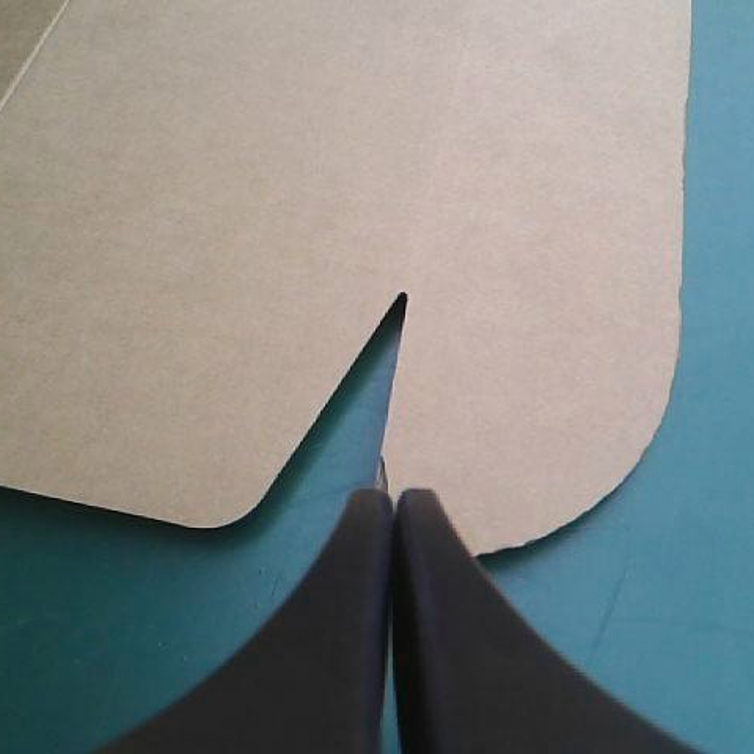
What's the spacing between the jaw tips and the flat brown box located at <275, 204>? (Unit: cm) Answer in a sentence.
From the fingertips, the distance to the flat brown box located at <275, 204> comes to 20.9 cm.
